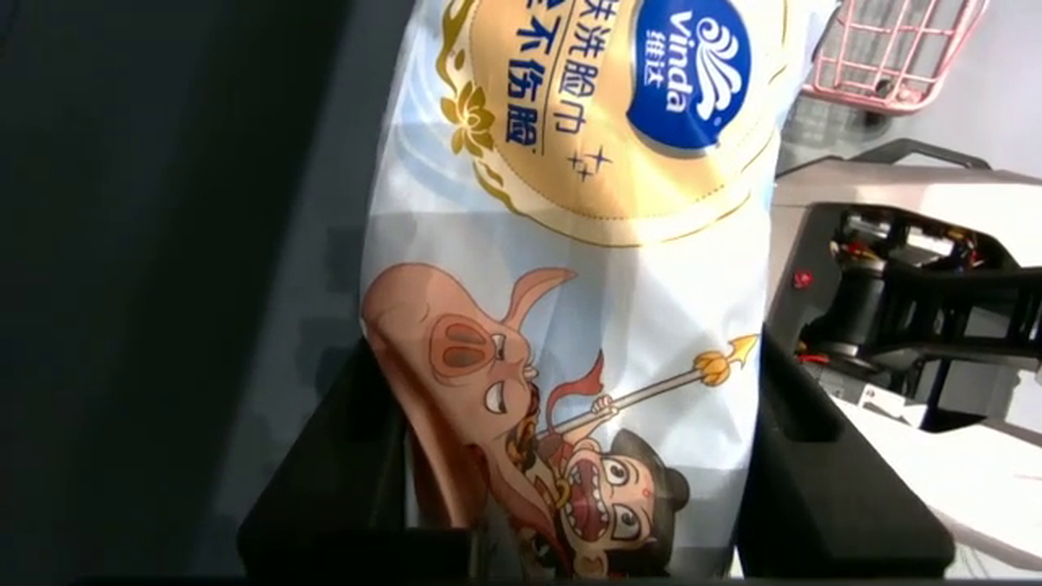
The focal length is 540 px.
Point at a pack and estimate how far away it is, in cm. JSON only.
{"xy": [569, 326], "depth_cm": 8.7}
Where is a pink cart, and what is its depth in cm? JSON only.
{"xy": [912, 48], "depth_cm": 102.8}
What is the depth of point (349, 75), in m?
0.22
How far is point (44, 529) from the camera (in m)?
0.22
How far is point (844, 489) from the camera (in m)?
0.08
